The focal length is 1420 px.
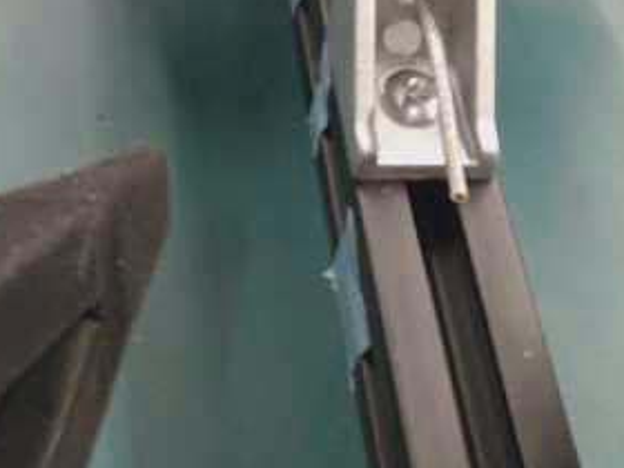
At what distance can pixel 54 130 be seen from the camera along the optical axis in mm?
230

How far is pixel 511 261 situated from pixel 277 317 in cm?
4.7

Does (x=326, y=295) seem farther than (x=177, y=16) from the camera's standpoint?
No

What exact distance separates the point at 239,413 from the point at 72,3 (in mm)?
89

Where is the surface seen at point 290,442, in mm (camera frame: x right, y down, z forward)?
(-3, 29, 199)

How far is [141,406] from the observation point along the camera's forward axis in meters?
0.199

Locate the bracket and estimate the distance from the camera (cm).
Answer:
[422,18], 19.2 cm

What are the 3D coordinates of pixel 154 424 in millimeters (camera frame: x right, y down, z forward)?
(-21, 26, 198)

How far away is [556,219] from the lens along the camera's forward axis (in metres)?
0.233

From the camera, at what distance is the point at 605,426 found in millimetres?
208

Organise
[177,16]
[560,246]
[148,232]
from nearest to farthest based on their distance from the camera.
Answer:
[148,232] < [560,246] < [177,16]

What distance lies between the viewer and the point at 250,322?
0.211 m

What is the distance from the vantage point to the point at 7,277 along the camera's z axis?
0.388 feet

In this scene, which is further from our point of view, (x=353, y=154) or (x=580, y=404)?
(x=580, y=404)

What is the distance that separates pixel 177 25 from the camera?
25.0 cm

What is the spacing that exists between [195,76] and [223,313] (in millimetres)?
50

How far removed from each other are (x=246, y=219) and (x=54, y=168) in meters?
0.031

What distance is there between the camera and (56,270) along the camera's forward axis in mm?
132
